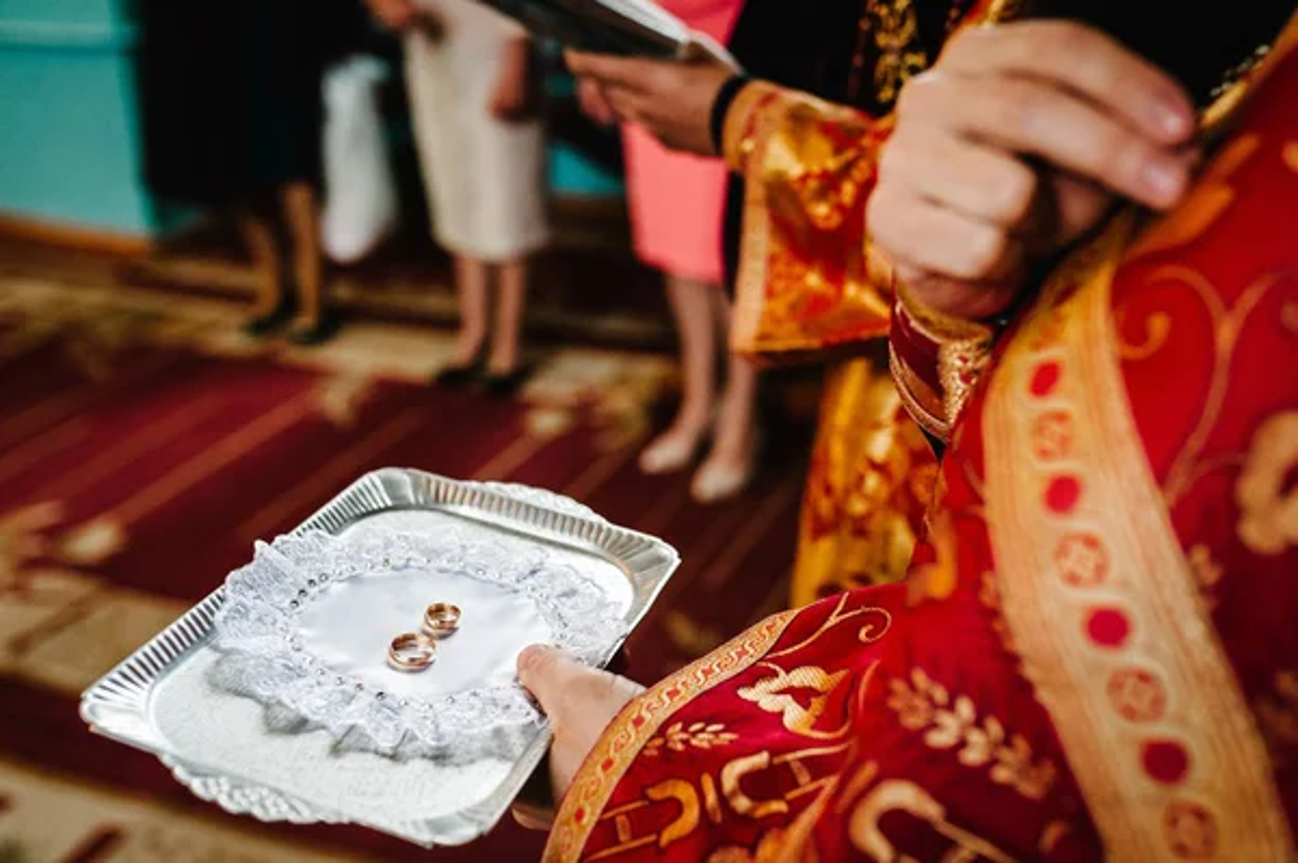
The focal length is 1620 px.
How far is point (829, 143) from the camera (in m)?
1.209
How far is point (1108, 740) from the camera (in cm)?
72.6
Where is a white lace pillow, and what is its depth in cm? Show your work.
Position in the image: (351, 693)
Opposite edges: (217, 645), (624, 632)
Span in pixels = sqrt((624 - 217)**2 + (645 - 632)**2) = 407 px
True span ~ 23.2 cm
Distance = focal length * true span / span in pixels = 1620 * 23.2 / 407 = 92.3 cm
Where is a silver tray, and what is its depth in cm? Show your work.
Position in the image: (371, 773)
Opposite edges: (176, 773), (643, 535)
Span in pixels = sqrt((643 - 176)**2 + (773 - 535)**2) = 524 px
True span ~ 28.7 cm
Distance = focal length * true span / span in pixels = 1620 * 28.7 / 524 = 88.7 cm
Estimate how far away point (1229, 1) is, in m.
0.737
